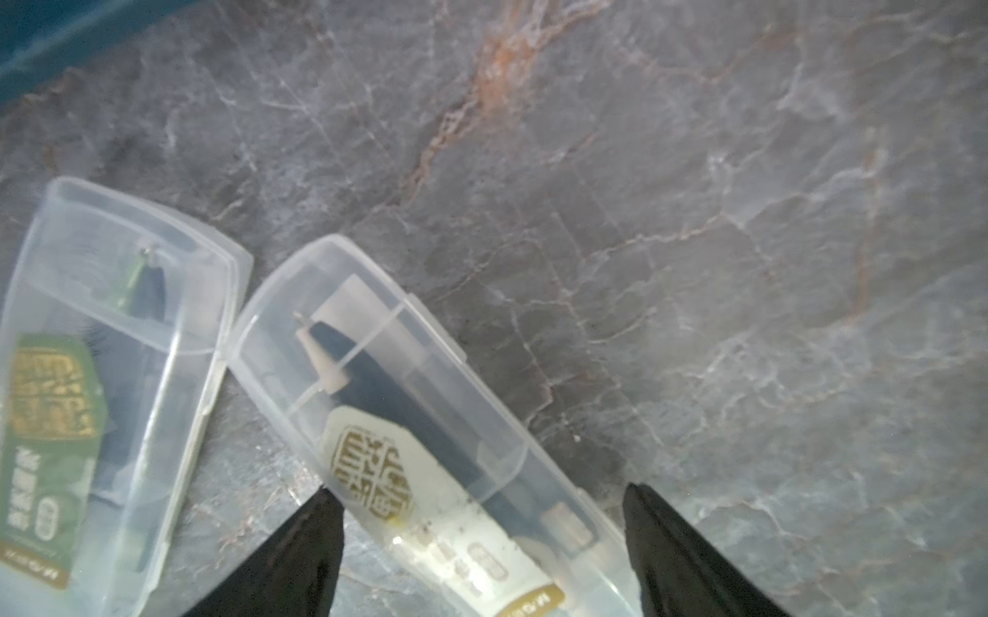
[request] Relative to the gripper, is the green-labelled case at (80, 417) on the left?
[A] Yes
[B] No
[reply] [A] Yes
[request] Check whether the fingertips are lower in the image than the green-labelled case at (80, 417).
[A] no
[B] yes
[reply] [B] yes
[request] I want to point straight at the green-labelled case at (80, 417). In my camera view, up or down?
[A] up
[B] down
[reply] [A] up
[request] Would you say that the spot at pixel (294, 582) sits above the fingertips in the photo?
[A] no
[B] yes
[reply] [A] no
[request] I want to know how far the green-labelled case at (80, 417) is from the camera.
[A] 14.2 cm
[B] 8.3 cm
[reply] [B] 8.3 cm
